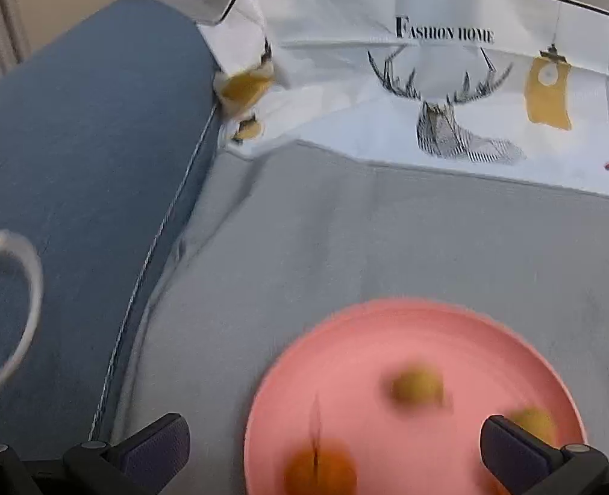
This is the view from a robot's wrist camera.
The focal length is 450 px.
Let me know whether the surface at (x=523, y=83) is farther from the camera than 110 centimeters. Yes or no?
no
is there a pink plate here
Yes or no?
yes
